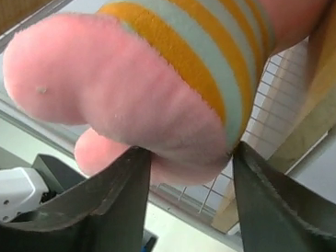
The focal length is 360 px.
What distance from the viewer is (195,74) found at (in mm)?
114

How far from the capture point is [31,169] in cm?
41.8

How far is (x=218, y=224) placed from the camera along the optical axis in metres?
0.18

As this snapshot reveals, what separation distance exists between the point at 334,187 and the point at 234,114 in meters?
0.42

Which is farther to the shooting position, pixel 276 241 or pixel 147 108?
pixel 147 108

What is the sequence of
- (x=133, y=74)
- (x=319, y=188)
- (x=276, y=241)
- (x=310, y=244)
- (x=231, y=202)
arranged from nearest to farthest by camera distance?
(x=310, y=244) < (x=276, y=241) < (x=133, y=74) < (x=231, y=202) < (x=319, y=188)

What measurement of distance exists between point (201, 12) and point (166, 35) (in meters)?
0.02

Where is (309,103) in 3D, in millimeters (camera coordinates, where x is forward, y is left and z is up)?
(113, -45, 7)

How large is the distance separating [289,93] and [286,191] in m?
0.08

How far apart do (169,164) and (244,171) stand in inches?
1.30

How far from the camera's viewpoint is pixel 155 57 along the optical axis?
110 mm

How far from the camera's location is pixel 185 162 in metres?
0.14

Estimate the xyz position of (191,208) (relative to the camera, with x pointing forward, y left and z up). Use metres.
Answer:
(0.195, -0.012, -0.044)

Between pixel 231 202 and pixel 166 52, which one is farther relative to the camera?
pixel 231 202

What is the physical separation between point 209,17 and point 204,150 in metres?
0.05

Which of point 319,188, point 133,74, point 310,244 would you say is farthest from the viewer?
point 319,188

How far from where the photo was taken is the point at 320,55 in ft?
0.44

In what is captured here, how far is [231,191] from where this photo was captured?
6.97 inches

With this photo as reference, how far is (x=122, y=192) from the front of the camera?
0.09 m

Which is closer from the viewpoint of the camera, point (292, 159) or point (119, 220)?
point (119, 220)

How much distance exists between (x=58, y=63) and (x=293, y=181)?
7.6 centimetres

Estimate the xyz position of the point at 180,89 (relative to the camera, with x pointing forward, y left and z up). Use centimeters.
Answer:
(11.2, -0.4, 1.1)

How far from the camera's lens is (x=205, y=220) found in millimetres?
193
